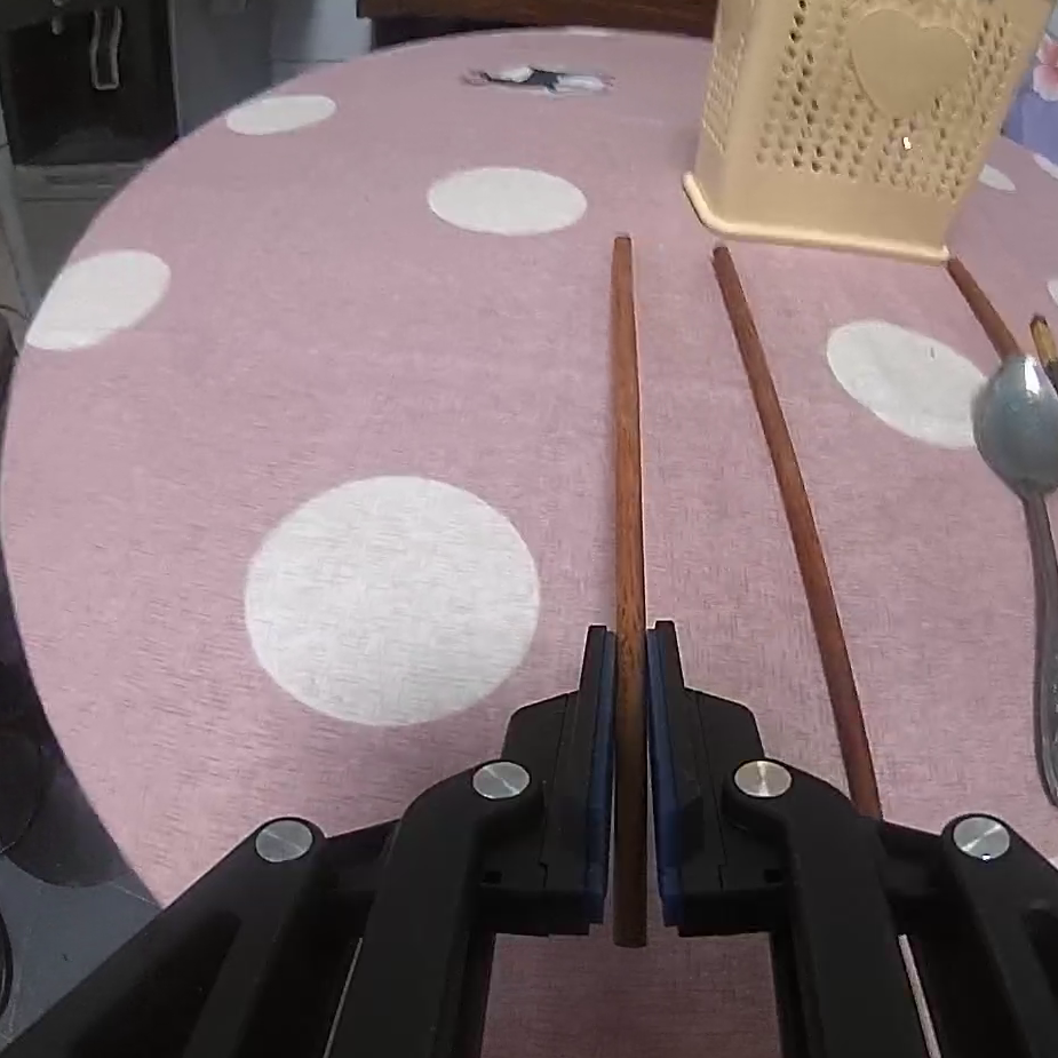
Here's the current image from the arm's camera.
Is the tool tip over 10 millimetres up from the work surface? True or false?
True
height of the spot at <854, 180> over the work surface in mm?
35
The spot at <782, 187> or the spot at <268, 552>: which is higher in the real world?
spot at <782, 187>
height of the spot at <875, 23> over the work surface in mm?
110
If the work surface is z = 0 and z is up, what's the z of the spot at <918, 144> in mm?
59
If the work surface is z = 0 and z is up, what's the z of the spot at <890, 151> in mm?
53
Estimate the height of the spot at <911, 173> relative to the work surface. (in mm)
44
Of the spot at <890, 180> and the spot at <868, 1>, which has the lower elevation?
spot at <890, 180>
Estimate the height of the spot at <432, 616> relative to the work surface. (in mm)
0
